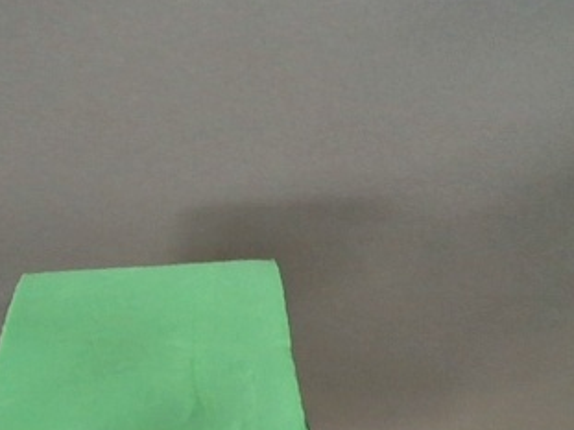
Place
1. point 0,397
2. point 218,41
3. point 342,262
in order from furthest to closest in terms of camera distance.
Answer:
point 342,262 → point 218,41 → point 0,397

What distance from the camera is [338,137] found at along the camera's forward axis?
8.47 inches

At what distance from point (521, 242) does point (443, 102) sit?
5.0 centimetres

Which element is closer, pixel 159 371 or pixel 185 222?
pixel 159 371

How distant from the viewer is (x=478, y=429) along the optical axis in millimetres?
243

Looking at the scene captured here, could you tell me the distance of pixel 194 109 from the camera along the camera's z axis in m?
0.210

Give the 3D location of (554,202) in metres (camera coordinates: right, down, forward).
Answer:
(0.079, -0.004, 0.224)

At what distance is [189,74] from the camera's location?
0.208m

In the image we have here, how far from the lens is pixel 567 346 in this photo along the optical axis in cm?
23.7

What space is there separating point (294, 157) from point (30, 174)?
0.081 meters

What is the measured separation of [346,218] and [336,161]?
1.8 cm

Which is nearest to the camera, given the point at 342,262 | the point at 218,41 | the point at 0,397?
the point at 0,397

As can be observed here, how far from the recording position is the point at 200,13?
203mm

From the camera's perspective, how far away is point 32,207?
0.707 ft

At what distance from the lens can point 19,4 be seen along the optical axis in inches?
7.83

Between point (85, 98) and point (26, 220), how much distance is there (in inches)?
1.71

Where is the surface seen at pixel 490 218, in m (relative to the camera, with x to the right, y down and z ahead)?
(0.060, 0.001, 0.224)

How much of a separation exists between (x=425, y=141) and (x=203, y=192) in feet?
0.222

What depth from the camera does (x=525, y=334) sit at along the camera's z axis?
0.235m

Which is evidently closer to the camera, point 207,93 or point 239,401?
point 239,401

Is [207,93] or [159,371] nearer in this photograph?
[159,371]

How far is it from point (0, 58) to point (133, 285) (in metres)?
0.091

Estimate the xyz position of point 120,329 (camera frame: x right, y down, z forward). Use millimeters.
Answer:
(-34, 24, 146)
